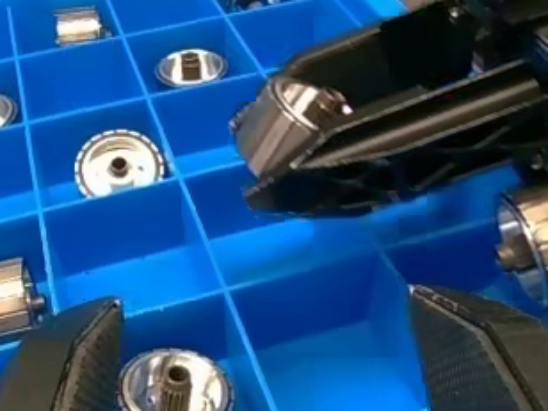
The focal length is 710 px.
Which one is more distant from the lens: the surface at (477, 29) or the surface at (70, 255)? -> the surface at (70, 255)
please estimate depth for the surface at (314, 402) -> about 0.225 m
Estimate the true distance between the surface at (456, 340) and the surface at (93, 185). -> about 0.196 m
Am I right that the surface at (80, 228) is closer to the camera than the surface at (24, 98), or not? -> yep
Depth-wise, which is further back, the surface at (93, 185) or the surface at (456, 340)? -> the surface at (93, 185)
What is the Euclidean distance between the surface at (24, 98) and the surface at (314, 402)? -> about 0.173 m
